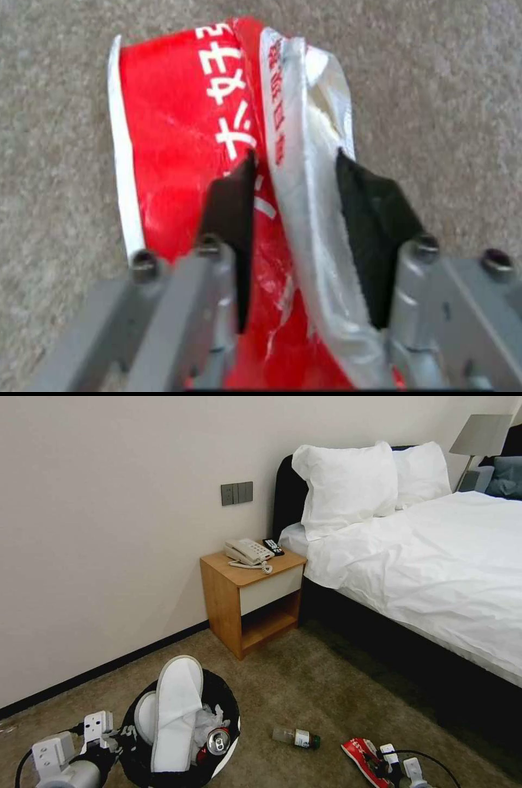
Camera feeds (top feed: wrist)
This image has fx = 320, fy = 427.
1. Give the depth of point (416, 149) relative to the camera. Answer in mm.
It's 153 millimeters away.
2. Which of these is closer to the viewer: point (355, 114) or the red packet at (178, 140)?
The red packet at (178, 140) is the nearer one.
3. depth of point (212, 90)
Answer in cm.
Looks like 13.4 centimeters.
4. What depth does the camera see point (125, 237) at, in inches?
About 5.0 inches from the camera.
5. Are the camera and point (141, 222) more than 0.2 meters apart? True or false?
False.
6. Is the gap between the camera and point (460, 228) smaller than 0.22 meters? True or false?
True.
